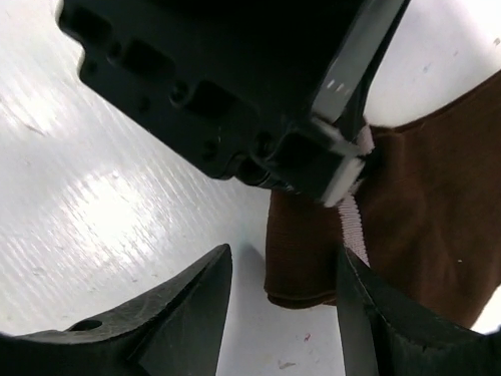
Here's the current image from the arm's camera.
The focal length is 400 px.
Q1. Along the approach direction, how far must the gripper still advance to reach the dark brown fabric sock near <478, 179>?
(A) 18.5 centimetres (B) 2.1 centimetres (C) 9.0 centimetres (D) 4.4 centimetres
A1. (D) 4.4 centimetres

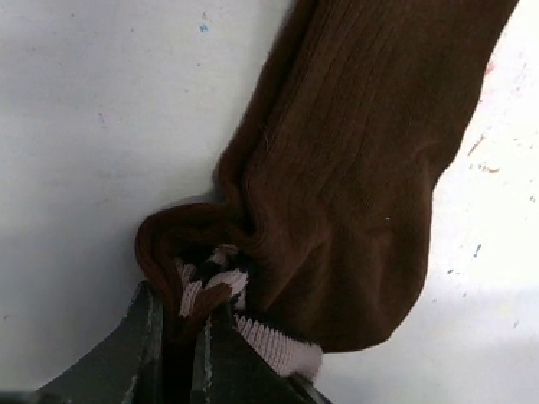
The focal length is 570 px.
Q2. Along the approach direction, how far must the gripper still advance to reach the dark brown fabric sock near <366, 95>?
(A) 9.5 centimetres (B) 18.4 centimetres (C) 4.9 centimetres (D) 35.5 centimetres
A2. (C) 4.9 centimetres

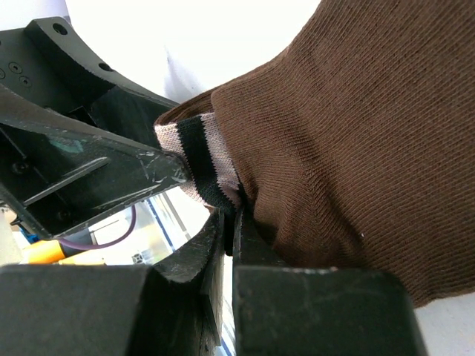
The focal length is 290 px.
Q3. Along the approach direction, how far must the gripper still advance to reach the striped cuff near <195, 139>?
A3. 1.3 centimetres

